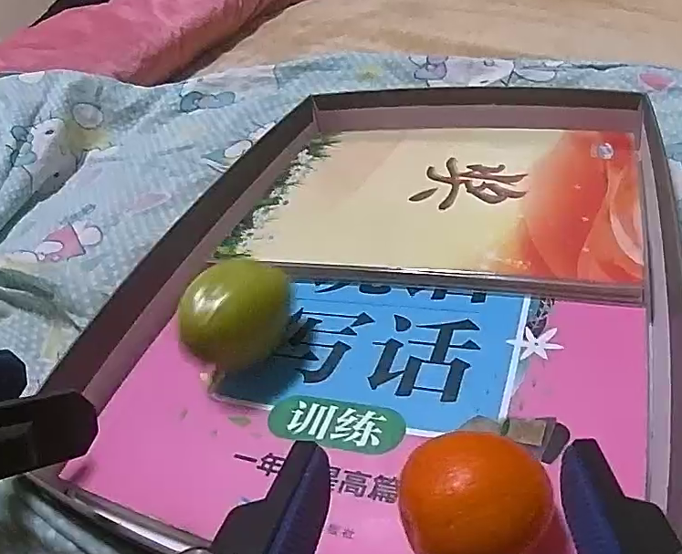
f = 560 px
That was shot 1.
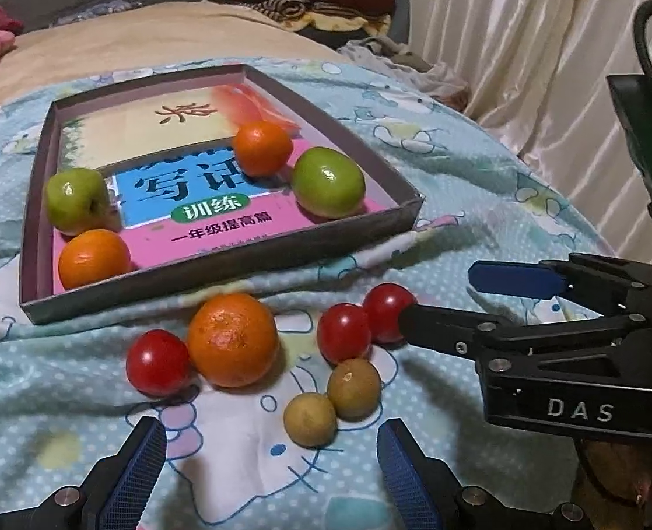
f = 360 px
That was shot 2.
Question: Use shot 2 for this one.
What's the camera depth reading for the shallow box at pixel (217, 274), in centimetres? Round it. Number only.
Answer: 16

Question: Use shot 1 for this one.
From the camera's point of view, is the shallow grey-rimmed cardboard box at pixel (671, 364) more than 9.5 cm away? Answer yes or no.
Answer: yes

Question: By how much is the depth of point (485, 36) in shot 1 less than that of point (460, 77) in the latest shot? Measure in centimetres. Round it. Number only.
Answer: 86

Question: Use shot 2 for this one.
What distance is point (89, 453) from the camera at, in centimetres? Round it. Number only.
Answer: 11

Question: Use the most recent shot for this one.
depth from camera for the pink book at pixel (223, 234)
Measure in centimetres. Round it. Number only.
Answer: 20

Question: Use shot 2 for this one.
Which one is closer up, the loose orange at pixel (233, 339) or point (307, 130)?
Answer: loose orange at pixel (233, 339)

